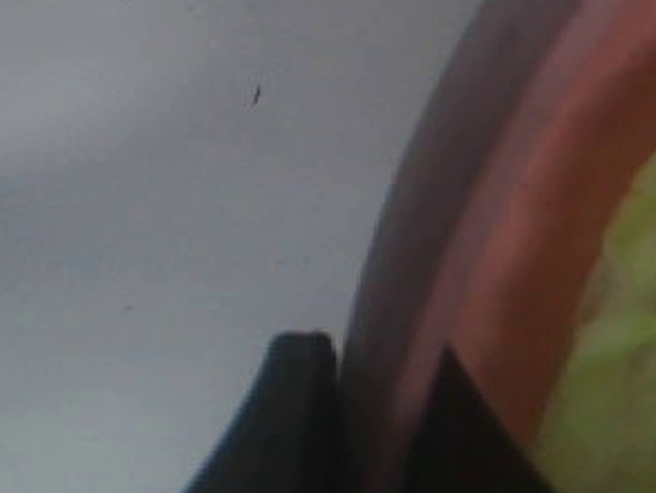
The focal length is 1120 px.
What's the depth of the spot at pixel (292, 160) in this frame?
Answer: 279 mm
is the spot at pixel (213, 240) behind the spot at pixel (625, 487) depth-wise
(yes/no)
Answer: yes
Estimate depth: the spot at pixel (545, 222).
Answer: 111 mm
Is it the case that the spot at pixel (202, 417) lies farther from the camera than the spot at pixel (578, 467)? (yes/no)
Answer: yes
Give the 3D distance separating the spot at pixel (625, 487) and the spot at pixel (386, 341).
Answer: 34 mm
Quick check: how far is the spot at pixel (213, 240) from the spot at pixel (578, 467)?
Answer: 176 mm
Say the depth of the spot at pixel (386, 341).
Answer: 99 mm
